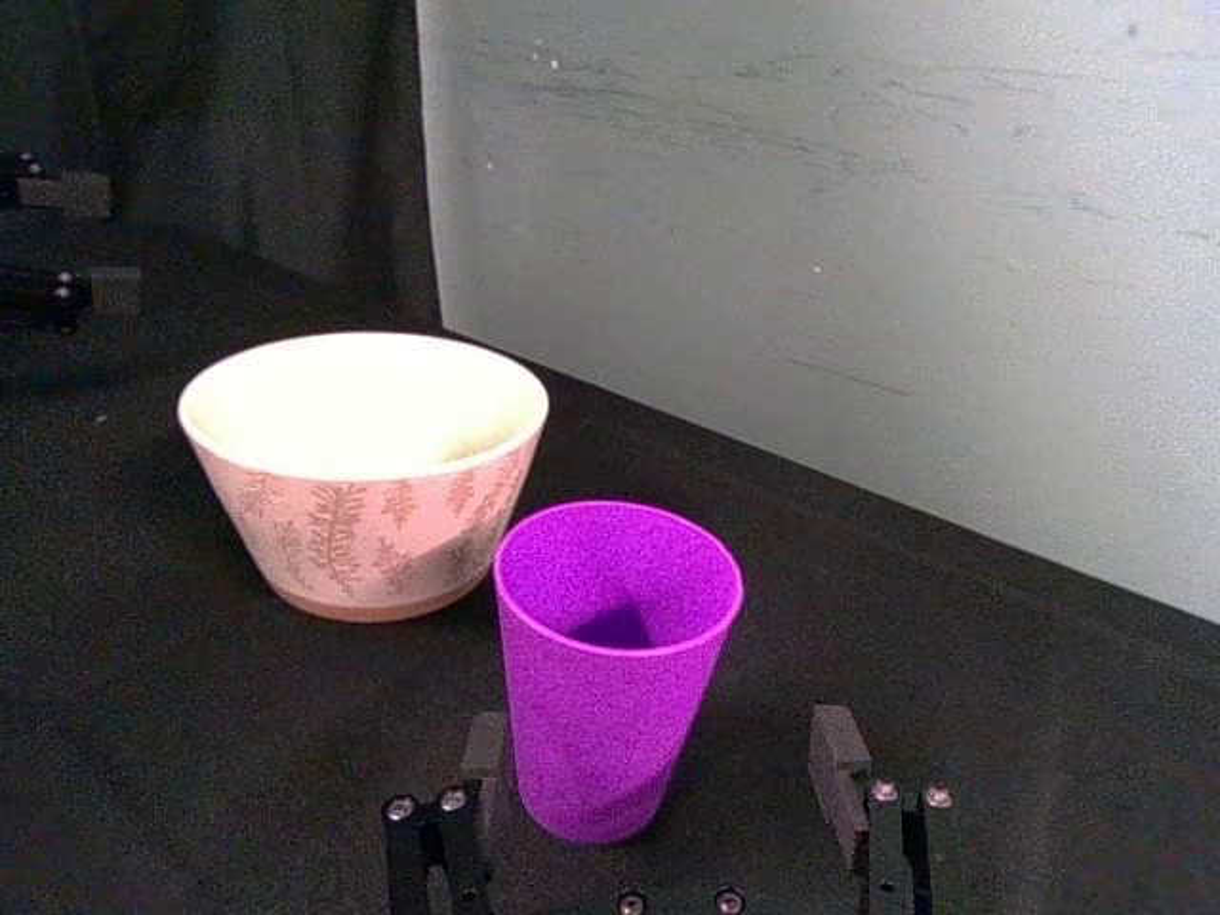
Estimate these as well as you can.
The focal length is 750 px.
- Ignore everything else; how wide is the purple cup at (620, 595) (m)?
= 0.06
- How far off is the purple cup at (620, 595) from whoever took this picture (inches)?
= 9
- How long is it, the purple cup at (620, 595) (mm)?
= 97
